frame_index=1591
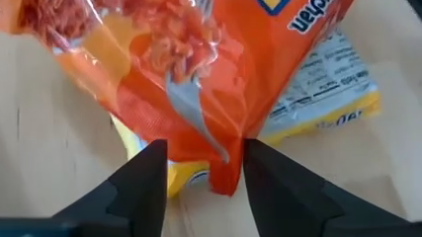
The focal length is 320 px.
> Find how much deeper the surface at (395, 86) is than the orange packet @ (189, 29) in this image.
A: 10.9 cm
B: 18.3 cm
A: 10.9 cm
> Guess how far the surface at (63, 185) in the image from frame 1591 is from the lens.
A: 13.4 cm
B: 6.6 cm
A: 13.4 cm
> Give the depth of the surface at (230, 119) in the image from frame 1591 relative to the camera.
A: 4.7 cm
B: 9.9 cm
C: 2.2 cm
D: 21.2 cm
B: 9.9 cm
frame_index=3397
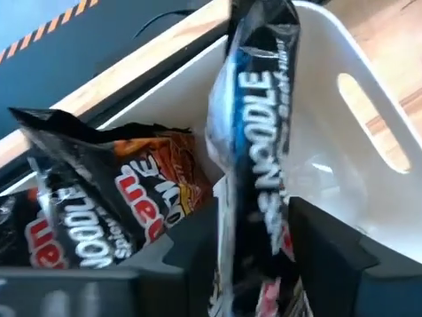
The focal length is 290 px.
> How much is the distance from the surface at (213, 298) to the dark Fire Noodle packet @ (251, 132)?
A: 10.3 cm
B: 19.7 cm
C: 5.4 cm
C: 5.4 cm
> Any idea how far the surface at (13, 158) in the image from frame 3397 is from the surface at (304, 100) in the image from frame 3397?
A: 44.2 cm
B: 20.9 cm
B: 20.9 cm
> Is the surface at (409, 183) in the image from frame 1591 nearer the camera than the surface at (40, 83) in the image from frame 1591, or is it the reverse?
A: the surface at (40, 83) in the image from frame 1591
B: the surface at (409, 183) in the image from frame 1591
A: the surface at (40, 83) in the image from frame 1591
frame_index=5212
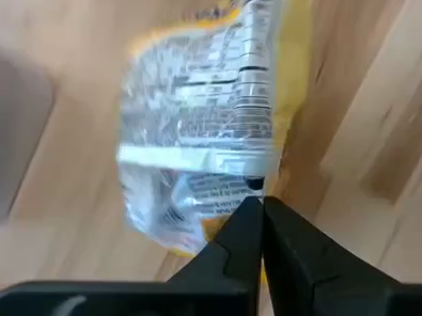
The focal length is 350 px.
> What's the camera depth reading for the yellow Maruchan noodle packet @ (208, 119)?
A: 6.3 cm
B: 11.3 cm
B: 11.3 cm
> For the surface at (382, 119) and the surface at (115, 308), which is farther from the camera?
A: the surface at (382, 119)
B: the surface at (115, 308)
A: the surface at (382, 119)
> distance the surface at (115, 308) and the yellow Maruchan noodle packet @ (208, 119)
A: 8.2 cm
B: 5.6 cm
A: 8.2 cm
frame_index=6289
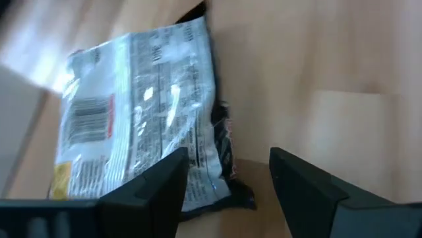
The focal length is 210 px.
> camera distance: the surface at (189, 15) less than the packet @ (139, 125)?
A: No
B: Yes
A: No
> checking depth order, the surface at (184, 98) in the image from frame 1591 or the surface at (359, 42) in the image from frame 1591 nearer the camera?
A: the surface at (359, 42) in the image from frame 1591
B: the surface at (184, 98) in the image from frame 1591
B: the surface at (184, 98) in the image from frame 1591
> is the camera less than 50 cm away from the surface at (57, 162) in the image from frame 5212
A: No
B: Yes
B: Yes
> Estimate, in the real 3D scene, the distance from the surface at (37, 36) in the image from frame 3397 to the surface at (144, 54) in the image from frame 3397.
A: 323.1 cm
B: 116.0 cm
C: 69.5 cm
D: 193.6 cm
B: 116.0 cm
